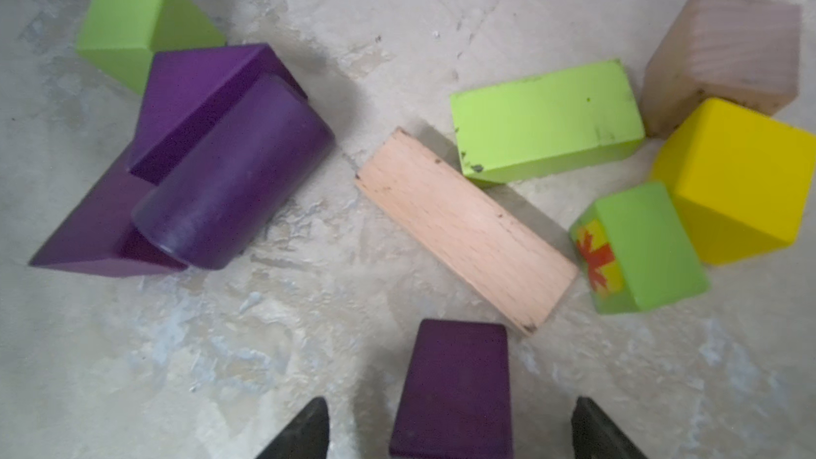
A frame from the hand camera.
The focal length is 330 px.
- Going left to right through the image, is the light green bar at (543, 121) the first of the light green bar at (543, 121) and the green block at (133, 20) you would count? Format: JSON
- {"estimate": "no"}
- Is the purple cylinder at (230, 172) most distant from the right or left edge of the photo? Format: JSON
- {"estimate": "right"}
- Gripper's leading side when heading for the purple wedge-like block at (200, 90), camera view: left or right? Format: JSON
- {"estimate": "left"}
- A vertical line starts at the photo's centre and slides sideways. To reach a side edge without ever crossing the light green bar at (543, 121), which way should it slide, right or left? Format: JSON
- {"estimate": "left"}
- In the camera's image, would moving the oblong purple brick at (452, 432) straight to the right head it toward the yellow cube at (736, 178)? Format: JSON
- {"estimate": "yes"}
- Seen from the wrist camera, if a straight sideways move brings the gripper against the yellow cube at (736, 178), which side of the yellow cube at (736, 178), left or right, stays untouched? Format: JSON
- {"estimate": "right"}
